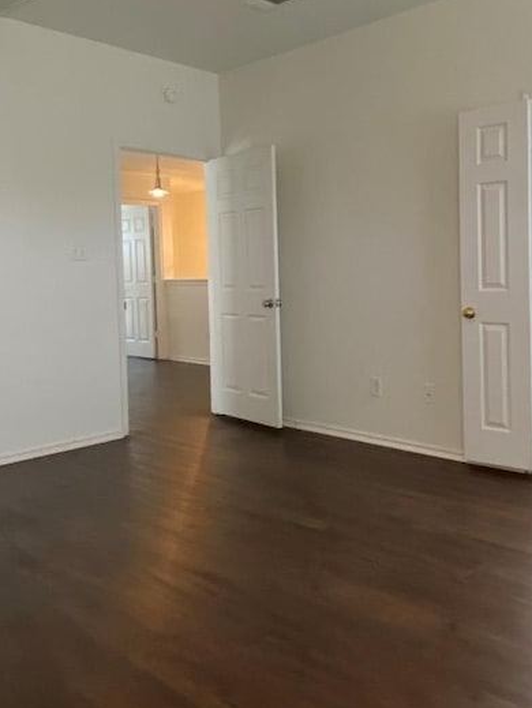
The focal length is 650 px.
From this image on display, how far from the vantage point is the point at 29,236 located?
4.59 meters

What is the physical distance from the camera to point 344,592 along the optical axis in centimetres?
257

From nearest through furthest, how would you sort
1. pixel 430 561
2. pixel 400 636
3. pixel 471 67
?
pixel 400 636 < pixel 430 561 < pixel 471 67

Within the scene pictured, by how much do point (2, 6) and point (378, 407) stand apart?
3616 mm

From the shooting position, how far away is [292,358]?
17.4ft

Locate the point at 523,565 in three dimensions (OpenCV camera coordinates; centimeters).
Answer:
(106, 86, 268)

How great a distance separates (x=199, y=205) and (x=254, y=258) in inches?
193

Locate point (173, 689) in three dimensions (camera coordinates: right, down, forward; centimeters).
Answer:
(-27, 99, 208)

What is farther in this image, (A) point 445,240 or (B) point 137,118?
(B) point 137,118

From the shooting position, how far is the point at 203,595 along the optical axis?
2.62 m

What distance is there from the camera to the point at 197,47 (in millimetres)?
4836

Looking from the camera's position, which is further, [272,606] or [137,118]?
[137,118]

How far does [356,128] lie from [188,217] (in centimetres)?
576

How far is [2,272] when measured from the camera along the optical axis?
14.7 feet

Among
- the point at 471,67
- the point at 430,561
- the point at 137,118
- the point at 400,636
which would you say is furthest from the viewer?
the point at 137,118

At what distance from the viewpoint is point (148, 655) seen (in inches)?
89.0

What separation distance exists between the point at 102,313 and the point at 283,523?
2444mm

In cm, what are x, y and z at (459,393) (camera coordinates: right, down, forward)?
(125, 25, 415)

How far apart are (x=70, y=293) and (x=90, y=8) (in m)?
1.94

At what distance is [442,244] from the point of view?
4.12m

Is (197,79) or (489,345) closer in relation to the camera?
(489,345)

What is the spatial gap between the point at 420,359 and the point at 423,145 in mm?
1439

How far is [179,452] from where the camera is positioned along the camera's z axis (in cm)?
467
